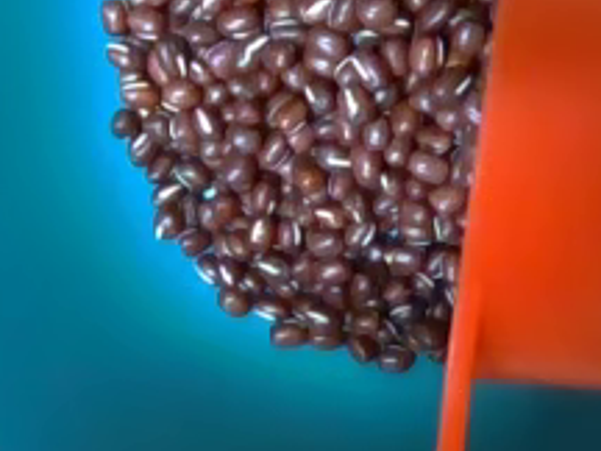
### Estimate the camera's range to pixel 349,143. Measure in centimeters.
17.2cm

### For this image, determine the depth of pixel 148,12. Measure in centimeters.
18.6cm

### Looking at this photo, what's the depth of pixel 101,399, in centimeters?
17.0cm

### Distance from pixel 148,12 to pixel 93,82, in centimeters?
1.8cm

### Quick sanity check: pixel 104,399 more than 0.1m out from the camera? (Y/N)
Y

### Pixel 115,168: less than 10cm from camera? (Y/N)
N

